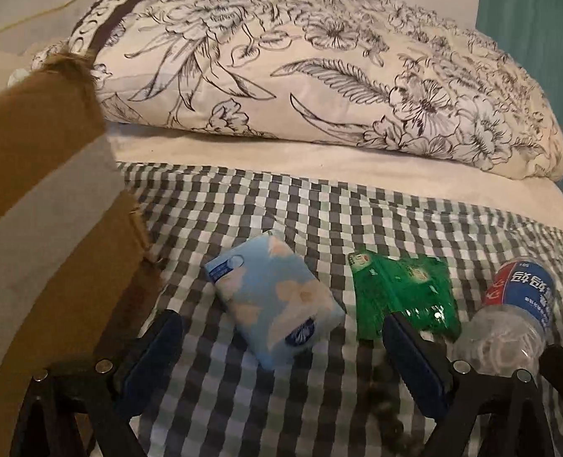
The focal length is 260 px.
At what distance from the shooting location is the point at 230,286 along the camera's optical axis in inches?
5.49

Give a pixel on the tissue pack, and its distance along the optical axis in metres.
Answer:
(272, 295), 0.134 metres

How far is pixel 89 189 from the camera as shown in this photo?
0.080m

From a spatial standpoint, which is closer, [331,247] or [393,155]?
[331,247]

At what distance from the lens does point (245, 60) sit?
0.241m

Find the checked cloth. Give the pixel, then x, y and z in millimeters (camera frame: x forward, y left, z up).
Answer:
(250, 214), at (205, 25, 11)

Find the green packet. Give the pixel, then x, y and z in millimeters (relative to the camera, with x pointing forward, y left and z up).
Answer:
(402, 289), at (145, -75, -37)

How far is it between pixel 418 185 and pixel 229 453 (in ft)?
0.957

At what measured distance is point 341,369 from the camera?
125mm

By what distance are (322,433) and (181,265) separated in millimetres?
142

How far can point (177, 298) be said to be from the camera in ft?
0.506

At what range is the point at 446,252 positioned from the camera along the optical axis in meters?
0.188

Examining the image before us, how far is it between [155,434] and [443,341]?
0.598 ft

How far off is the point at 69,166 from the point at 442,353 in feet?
0.494

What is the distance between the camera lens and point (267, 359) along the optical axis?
0.381 feet

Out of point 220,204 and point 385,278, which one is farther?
point 220,204

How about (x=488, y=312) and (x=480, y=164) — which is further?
(x=480, y=164)

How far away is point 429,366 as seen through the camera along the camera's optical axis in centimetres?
6.7

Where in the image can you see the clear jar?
(512, 318)

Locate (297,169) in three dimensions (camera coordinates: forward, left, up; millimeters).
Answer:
(265, -17, 62)

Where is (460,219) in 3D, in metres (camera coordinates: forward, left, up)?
(0.200, -0.169, 0.011)
